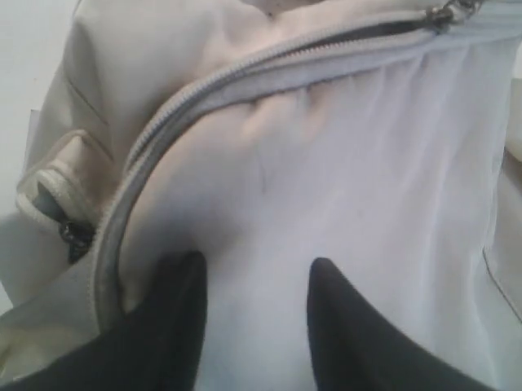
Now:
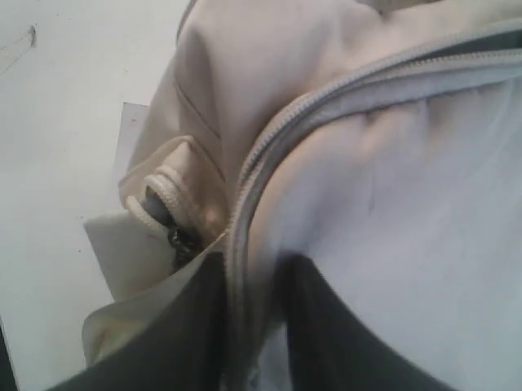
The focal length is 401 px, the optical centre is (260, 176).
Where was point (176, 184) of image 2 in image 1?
[67, 177]
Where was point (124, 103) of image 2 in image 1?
[31, 111]
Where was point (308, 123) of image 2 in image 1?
[195, 111]
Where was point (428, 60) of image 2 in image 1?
[302, 52]
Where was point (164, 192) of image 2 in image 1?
[53, 186]
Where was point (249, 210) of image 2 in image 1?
[132, 193]
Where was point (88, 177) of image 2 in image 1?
out of view
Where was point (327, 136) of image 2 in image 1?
[212, 122]
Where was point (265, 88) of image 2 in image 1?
[152, 78]
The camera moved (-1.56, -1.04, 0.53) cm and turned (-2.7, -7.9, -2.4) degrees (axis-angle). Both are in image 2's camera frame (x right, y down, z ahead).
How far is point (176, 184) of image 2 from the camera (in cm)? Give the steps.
Match in image 1: (67, 177)
Lens distortion: small
Without the rotation = (67, 177) rotated by (2.7, 7.9, 2.4) degrees = (132, 152)
Disparity in x = 132 − 176 = -44 px
Pixels from centre = 132 − 260 = -128 px
Depth = (focal length × move right − pixels from centre × move ahead) ÷ disparity = (401 × (-1.56) − (-128) × 0.53) ÷ (-44) = (-625.56 − (-67.84)) ÷ (-44) = -557.72 ÷ (-44) = 12.7 cm
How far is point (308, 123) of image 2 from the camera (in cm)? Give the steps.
Match in image 1: (195, 111)
Lens distortion: small
Without the rotation = (195, 111) rotated by (2.7, 7.9, 2.4) degrees = (254, 91)
Disparity in x = 254 − 308 = -54 px
Pixels from centre = 254 − 260 = -6 px
Depth = (focal length × move right − pixels from centre × move ahead) ÷ disparity = (401 × (-1.56) − (-6) × 0.53) ÷ (-54) = (-625.56 − (-3.18)) ÷ (-54) = -622.38 ÷ (-54) = 11.5 cm
